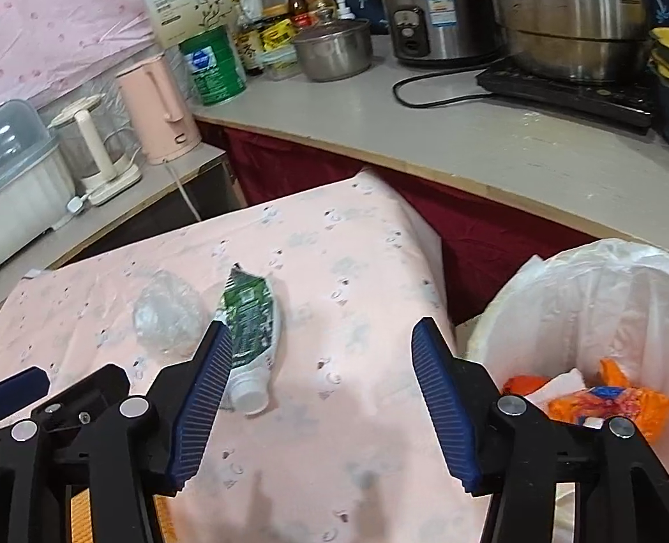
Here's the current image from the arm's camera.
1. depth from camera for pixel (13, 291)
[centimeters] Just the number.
56
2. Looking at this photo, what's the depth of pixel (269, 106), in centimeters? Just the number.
76
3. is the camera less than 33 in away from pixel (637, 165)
yep
